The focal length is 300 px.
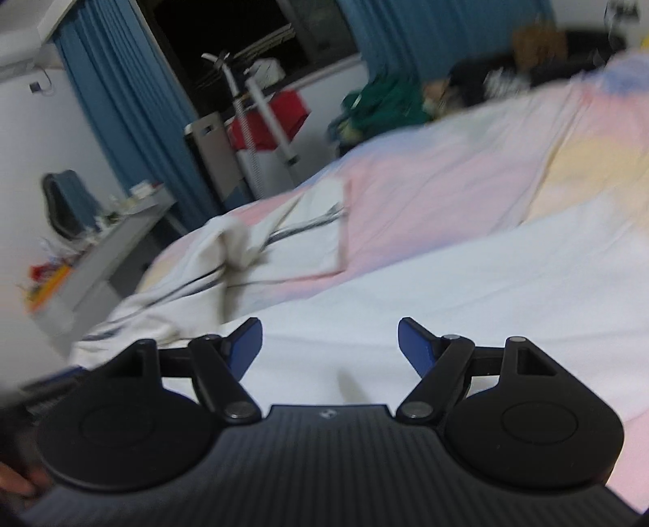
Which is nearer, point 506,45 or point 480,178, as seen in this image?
point 480,178

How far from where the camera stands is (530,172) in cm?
35.8

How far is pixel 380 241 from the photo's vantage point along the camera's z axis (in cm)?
39.8

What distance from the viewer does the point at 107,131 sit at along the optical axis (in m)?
1.613

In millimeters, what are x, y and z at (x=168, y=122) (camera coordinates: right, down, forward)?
(-1047, -861, 1618)

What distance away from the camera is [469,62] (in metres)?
1.052

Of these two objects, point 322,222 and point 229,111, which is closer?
point 322,222

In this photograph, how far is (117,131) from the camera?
64.04 inches

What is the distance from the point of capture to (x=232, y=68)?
99.7cm

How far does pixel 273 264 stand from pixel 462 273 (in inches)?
12.17

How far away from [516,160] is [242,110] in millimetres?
1130

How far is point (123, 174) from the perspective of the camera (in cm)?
181.4

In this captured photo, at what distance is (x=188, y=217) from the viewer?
1.979 metres

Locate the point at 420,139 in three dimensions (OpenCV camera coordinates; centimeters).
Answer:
(18.4, -23.5, 56.3)

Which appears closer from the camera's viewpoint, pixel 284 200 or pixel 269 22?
pixel 284 200

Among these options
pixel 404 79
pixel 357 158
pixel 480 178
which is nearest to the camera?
pixel 480 178

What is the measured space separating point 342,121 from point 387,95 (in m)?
0.299

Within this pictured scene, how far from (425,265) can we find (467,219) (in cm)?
9.9

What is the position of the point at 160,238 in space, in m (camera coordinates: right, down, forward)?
(-1.313, -0.131, 2.061)

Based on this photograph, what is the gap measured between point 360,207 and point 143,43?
1948 mm

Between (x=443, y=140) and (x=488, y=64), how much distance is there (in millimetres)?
1275

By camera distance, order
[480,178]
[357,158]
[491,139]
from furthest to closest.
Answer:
[357,158] → [491,139] → [480,178]

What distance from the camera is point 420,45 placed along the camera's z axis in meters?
1.288
